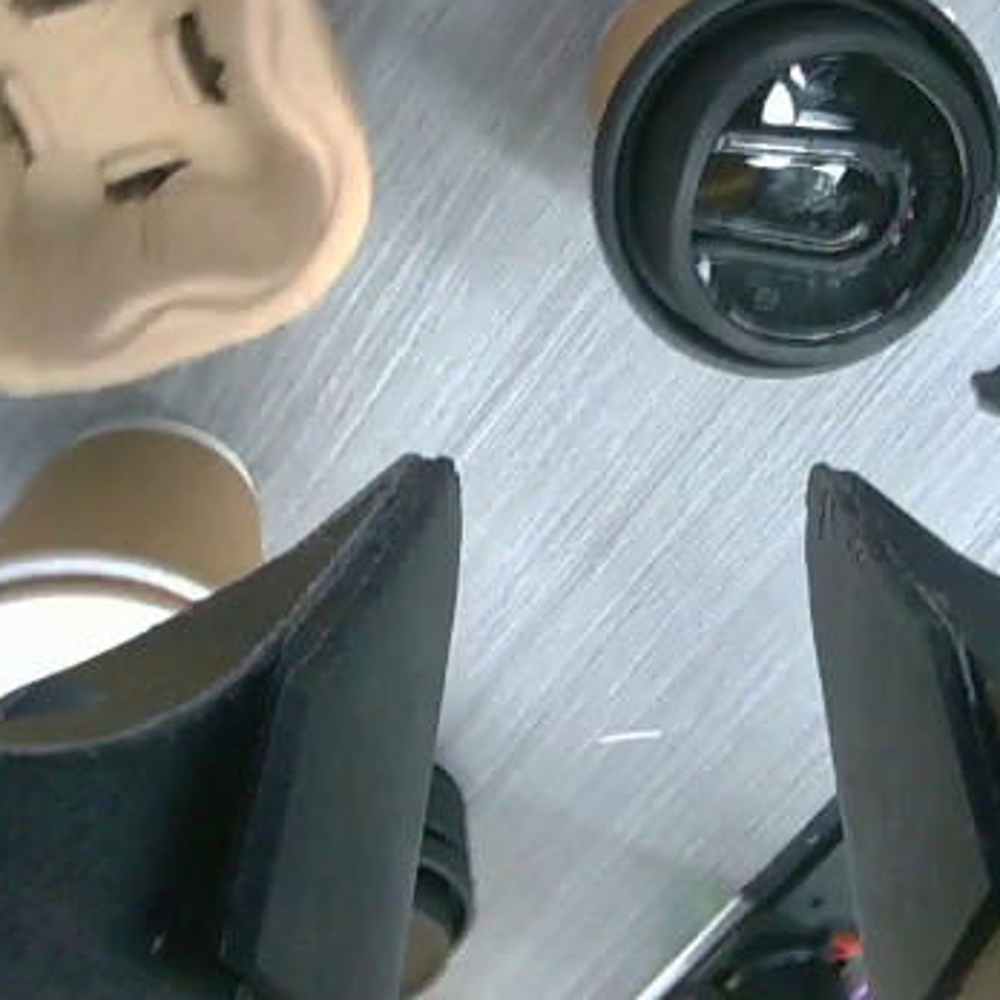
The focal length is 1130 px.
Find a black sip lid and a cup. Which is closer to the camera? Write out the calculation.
Black sip lid: at (803, 133), depth ~ 22.2 cm
Cup: at (139, 521), depth ~ 27.0 cm
Depths: 22.2 < 27.0
Closer to the camera: black sip lid
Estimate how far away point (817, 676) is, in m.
0.438
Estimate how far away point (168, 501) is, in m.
0.286
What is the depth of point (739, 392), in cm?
37.3
